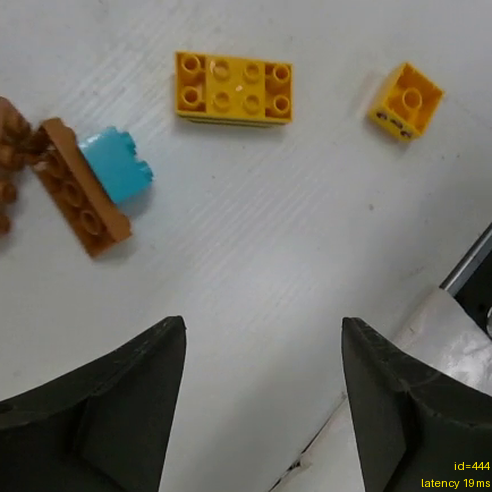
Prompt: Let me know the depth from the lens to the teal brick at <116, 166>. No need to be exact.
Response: 21 centimeters

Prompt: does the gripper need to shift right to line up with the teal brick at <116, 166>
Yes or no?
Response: No

